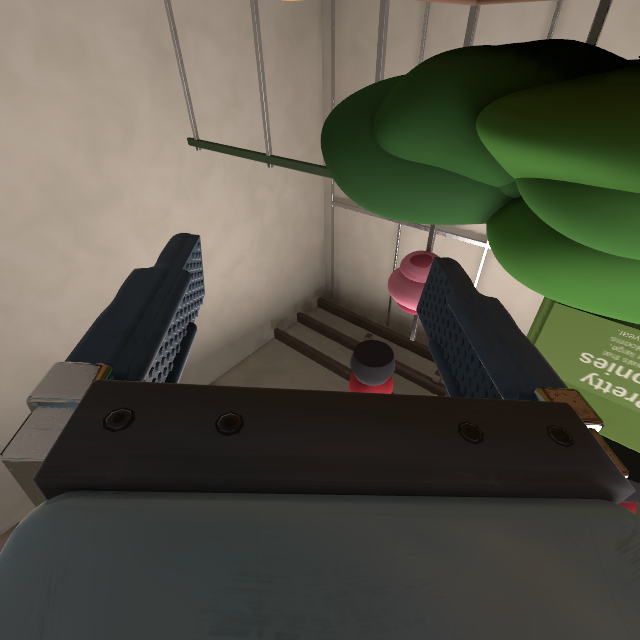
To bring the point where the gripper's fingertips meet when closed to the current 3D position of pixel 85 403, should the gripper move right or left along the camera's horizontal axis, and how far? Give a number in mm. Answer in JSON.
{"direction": "left", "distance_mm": 38}

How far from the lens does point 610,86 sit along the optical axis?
46.0 centimetres

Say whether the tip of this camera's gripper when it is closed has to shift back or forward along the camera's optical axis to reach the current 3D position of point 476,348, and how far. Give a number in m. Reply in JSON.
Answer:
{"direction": "back", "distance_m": 0.045}

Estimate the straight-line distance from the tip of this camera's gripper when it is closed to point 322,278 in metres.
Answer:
5.404

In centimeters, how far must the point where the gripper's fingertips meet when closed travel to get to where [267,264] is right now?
438.6

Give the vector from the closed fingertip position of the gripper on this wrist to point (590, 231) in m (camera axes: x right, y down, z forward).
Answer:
(0.382, -0.106, 0.350)

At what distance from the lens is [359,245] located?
4.799 m

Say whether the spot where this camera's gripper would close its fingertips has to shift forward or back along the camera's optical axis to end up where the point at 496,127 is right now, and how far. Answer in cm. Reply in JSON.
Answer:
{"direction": "forward", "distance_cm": 37.6}

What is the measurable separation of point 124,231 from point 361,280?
3082 mm

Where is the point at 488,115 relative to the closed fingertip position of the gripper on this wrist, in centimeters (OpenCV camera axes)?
(26.2, -29.8, 40.0)

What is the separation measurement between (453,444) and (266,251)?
4409mm

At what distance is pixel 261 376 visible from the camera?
14.904ft

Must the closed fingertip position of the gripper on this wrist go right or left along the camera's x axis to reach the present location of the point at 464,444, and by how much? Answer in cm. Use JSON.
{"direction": "right", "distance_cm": 2.7}

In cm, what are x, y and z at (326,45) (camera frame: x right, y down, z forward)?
(6.8, -288.3, 374.8)

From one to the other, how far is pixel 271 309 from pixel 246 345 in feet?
1.923

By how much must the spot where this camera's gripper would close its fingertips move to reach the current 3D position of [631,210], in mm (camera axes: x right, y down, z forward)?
(386, -116, 288)

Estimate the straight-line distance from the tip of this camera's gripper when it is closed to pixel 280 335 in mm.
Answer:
4551

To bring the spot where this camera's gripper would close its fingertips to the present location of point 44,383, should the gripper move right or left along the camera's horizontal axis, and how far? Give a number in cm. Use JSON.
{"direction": "left", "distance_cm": 5.5}

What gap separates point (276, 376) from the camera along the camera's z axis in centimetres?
453.8

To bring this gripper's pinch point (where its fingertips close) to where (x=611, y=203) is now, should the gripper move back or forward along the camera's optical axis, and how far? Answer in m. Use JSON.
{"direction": "forward", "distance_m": 0.303}
